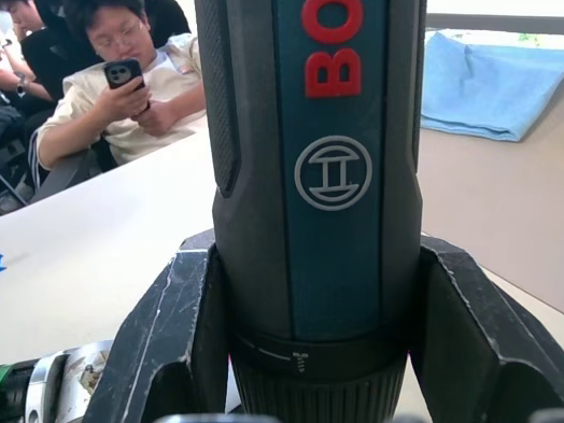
For this image, determine the depth of the spot at pixel (33, 249). I need it in centimeters. Tell me briefly. About 49.9 centimetres from the camera.
Can you see whether the spot at pixel (383, 372) or the spot at pixel (370, 44) is farther from the camera? Answer in a sentence. It's the spot at pixel (383, 372).
What depth does the camera see the spot at pixel (414, 210) at? I need it in centimeters. Answer in a sentence. Its depth is about 6.9 centimetres.
Need depth of the spot at pixel (310, 257) from the camera. I need it in centimeters. Answer in a sentence. The camera is 6.8 centimetres from the spot at pixel (310, 257).
Looking at this photo, what's the depth of the spot at pixel (363, 351)? I need it in centimeters. Answer in a sentence. It's about 7.6 centimetres away.
Depth to the spot at pixel (255, 250), please. I need it in centimeters. Tell me briefly. Roughly 6.9 centimetres.
